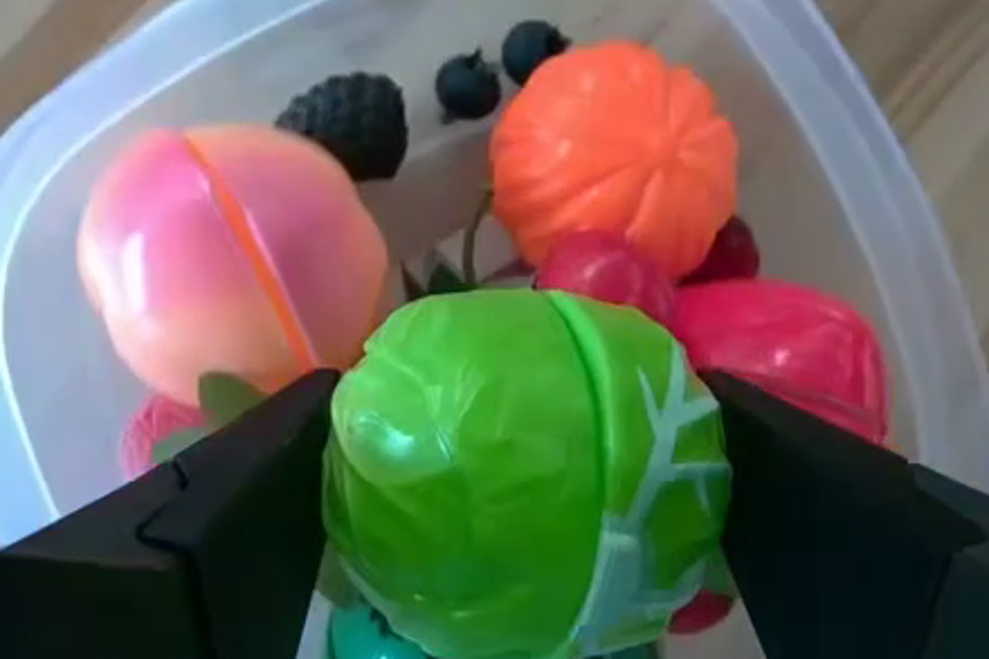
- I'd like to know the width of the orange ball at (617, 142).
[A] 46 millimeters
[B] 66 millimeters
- A
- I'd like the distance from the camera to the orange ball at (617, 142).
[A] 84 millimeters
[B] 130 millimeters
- B
